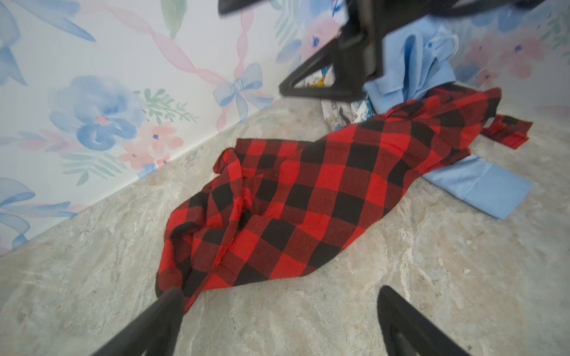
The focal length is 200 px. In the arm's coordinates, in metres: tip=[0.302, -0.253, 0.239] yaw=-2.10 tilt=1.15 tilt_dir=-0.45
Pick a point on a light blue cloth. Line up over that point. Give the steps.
Light blue cloth: at (473, 179)
Spot straight below the gripper: (311, 333)
Gap right in the picture: about 0.287 m
Gap up in the picture: about 0.184 m
Picture right, in the arm's axes = (cos(yaw), sin(yaw)) = (cos(-2.10), sin(-2.10)) = (-0.505, -0.863)
Picture up, in the arm's axes = (-sin(yaw), cos(yaw)) = (0.863, -0.505)
Move = gap right * picture right + gap up * picture up = 0.287 * (-0.505, -0.863) + 0.184 * (0.863, -0.505) = (0.014, -0.341) m
Target = tip + move = (0.302, -0.253) + (0.014, -0.341) = (0.316, -0.594) m
Distance to move = sqrt(0.014^2 + (-0.341)^2) = 0.341 m
Lined up to begin with (within 0.02 m)? 0.341 >= 0.02, so no
